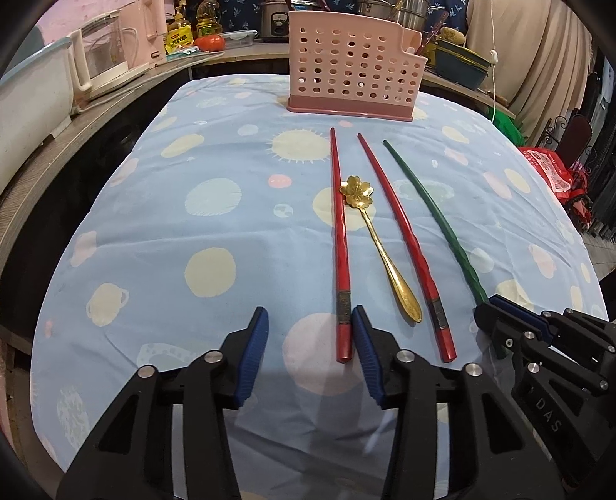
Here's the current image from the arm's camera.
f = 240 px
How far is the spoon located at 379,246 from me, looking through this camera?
15.8 cm
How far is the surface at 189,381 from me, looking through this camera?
6.2 cm
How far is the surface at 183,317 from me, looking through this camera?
12.2 cm
